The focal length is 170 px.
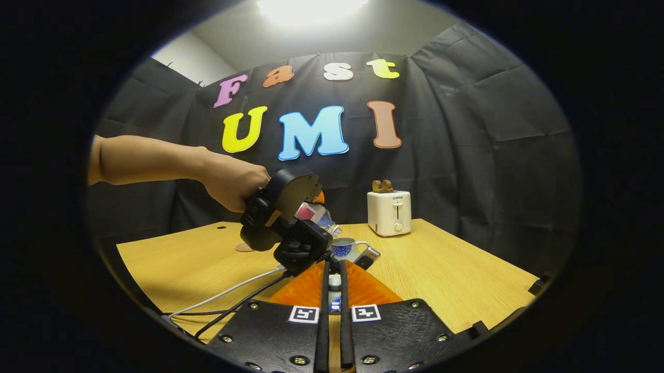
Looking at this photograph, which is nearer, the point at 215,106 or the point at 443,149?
the point at 443,149

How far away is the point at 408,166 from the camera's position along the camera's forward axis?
76.7 cm

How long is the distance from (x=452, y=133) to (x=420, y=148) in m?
0.20

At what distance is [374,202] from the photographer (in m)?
0.59

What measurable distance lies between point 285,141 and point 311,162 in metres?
0.19

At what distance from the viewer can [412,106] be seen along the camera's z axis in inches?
30.06

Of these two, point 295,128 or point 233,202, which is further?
point 295,128

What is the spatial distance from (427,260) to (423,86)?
106.2 centimetres

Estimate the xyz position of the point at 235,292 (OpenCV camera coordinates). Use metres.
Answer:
(-0.179, 0.212, 0.210)

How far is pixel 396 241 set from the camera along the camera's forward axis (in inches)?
18.80

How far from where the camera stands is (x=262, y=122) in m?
0.79

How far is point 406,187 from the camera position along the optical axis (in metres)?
0.77

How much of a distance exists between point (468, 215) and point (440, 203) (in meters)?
0.17

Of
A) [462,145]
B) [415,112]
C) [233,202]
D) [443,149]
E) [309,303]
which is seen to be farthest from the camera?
[415,112]

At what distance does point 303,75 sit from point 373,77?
440 millimetres

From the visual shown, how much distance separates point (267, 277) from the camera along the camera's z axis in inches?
11.35

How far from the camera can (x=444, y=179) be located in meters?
0.68

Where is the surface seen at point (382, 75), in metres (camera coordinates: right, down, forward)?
(0.315, -0.825, 0.784)

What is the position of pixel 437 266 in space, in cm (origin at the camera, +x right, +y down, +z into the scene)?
(22.4, 18.5, 27.0)

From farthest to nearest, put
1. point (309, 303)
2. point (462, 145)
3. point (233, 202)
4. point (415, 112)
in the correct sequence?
1. point (415, 112)
2. point (462, 145)
3. point (233, 202)
4. point (309, 303)

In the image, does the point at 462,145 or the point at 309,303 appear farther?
the point at 462,145

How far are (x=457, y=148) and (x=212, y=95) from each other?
1.64m

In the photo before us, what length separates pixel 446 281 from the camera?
206 mm
